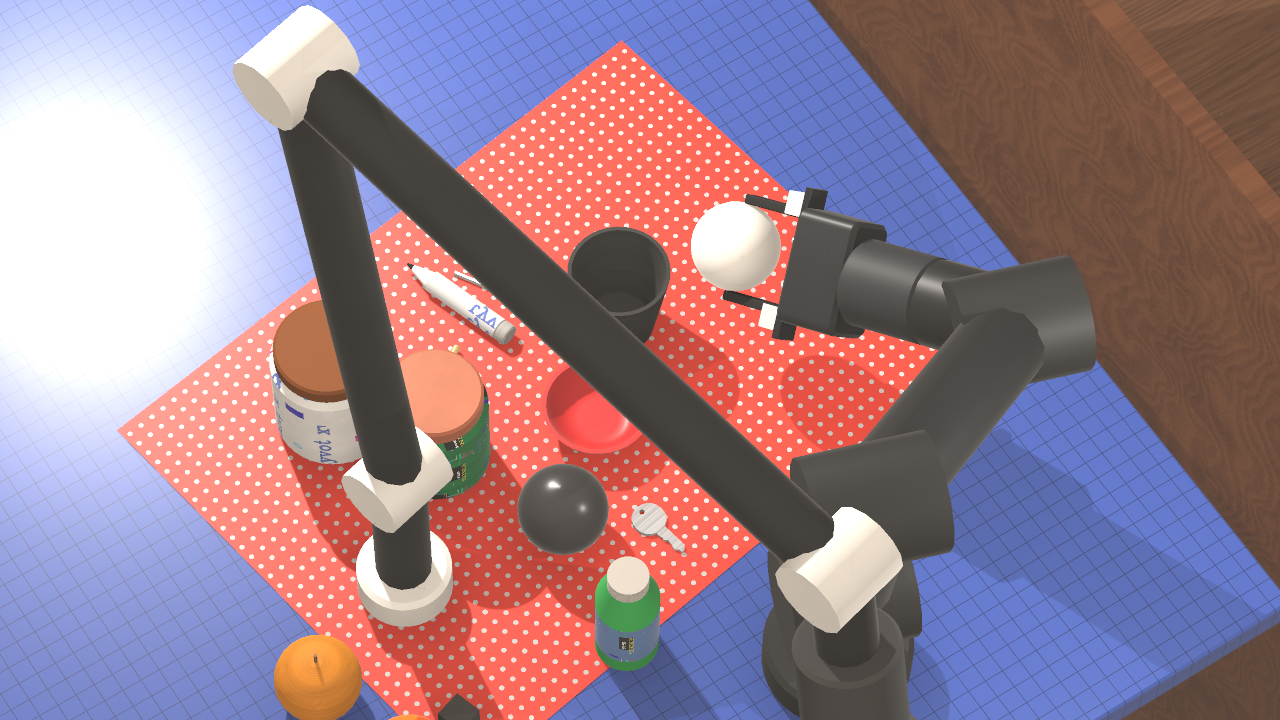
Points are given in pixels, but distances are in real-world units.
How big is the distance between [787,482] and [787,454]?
0.609 meters

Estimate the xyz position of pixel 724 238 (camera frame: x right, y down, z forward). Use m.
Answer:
(0.061, -0.088, 3.309)

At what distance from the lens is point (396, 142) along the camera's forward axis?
2.773m

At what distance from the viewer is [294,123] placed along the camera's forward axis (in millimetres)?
2780

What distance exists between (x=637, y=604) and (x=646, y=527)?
0.451 feet

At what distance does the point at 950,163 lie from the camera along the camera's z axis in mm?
3796

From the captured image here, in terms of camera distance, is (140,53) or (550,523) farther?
(140,53)

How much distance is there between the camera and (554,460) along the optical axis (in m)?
3.371

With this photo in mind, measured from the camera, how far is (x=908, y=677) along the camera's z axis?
10.743ft

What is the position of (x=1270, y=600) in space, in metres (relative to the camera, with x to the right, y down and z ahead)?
(0.460, 0.175, 3.323)

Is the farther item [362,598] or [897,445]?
[362,598]

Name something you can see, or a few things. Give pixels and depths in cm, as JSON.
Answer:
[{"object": "bottle", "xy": [627, 615], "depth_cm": 321.7}, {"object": "ball", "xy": [563, 509], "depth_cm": 328.0}]

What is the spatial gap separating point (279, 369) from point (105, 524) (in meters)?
0.183

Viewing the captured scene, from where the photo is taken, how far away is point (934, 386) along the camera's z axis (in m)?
3.076

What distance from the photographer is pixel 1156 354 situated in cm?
361.1

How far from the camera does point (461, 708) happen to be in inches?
127.91

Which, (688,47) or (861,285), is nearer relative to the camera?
(861,285)

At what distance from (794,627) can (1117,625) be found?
28.5cm
